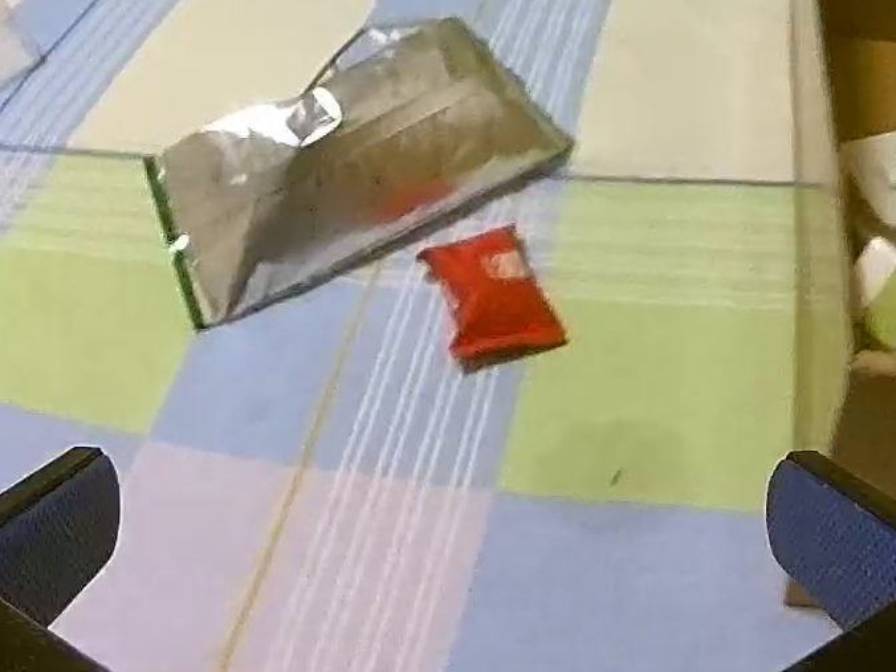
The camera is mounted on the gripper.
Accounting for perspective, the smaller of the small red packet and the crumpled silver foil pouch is the small red packet.
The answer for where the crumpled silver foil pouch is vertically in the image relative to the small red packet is up.
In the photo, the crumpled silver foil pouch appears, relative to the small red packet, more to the left.
